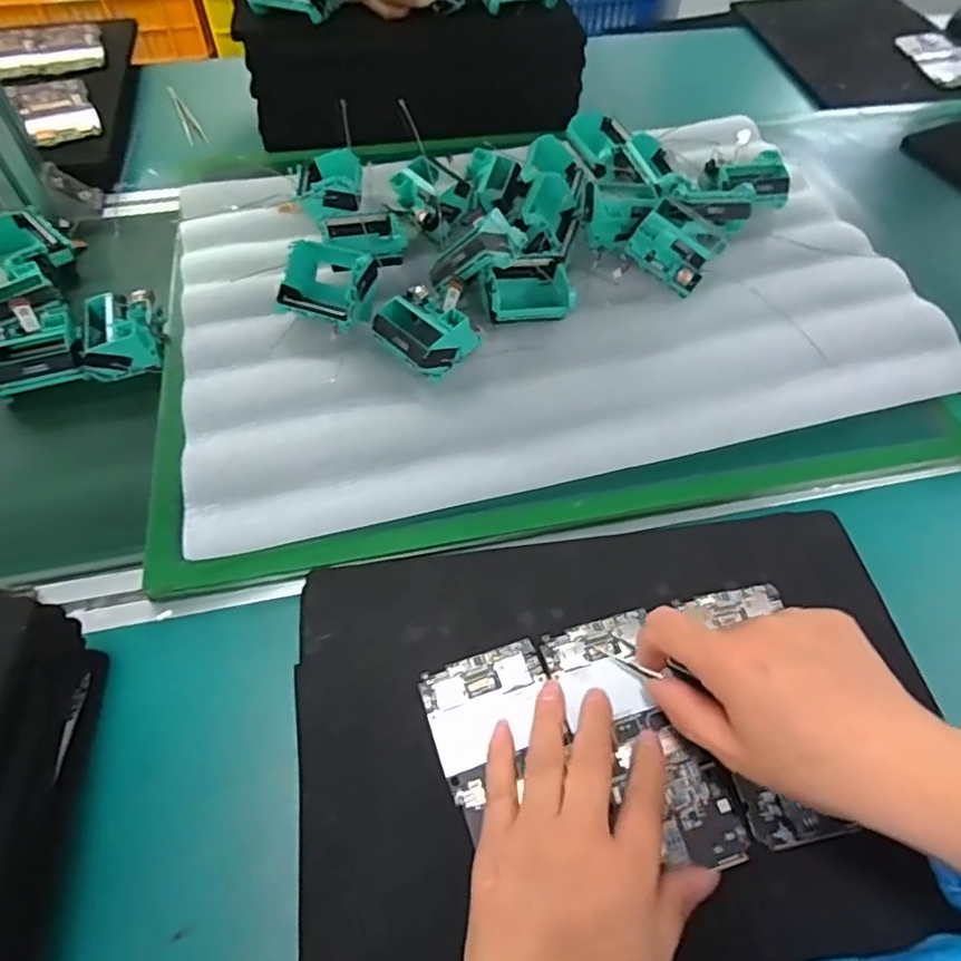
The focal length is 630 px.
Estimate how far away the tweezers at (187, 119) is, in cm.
73.3
